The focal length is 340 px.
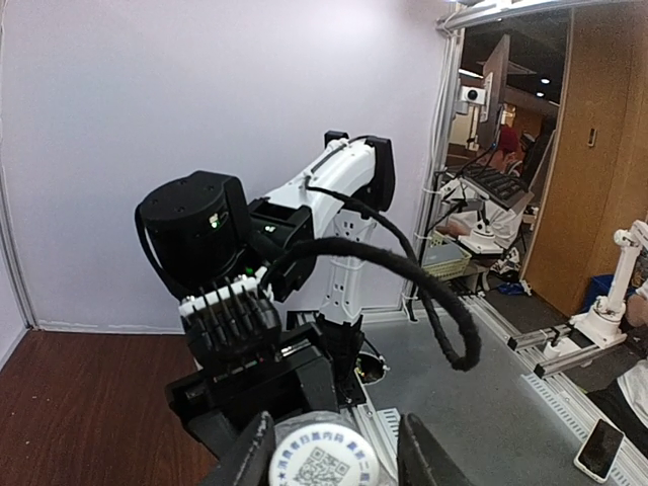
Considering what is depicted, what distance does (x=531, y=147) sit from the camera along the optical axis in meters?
2.874

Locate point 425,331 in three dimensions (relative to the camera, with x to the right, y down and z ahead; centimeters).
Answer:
(23.1, 19.5, 81.3)

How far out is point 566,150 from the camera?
2.309m

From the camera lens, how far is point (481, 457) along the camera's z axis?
47.2 centimetres

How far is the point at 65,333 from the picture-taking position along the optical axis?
0.624 meters

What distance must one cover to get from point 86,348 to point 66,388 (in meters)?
0.126

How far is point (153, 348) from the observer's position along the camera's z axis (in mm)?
648

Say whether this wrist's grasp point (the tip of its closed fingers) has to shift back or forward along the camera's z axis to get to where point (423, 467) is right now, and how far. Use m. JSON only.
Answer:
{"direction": "back", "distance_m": 0.029}

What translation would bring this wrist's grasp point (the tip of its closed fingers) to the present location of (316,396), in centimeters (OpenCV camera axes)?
(-1.0, 2.1, 7.2)

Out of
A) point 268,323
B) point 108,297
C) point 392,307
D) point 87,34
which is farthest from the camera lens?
point 392,307

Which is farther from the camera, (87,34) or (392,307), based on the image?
(392,307)

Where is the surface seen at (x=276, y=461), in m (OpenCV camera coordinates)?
(-0.015, 0.055, 0.078)

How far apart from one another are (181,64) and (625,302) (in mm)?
1312

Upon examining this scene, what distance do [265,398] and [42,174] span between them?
73.5cm

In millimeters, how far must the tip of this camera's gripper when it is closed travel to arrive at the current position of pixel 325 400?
74

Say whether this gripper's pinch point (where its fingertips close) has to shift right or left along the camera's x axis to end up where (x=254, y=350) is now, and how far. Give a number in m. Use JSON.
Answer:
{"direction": "left", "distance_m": 0.036}

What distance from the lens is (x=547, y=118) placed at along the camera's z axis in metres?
3.358

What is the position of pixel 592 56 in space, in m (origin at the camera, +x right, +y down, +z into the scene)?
(2.085, -1.580, 1.864)

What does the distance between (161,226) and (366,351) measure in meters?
0.596

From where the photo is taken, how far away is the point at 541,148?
2.755 metres

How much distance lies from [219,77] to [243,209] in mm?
484

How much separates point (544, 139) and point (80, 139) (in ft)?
11.423

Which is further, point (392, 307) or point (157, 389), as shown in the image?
point (392, 307)

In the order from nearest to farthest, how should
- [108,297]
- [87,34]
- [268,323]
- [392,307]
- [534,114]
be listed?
[268,323]
[87,34]
[108,297]
[392,307]
[534,114]

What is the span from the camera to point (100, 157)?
22.26 inches

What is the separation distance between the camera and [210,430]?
0.151 metres

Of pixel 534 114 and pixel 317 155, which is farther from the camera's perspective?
pixel 534 114
